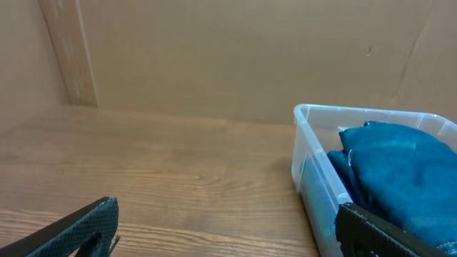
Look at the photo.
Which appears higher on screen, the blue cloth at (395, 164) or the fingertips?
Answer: the blue cloth at (395, 164)
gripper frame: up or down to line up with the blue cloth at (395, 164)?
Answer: down
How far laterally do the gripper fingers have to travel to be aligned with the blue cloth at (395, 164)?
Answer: right: 9.0 inches
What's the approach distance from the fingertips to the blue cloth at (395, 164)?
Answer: about 7.5 inches
